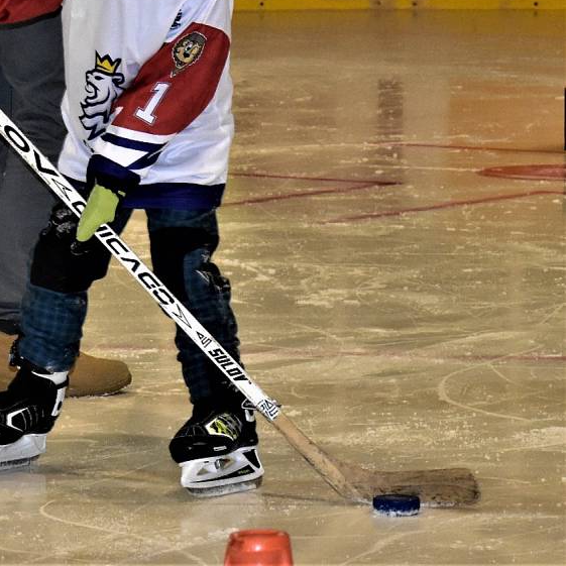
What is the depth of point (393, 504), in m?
5.426
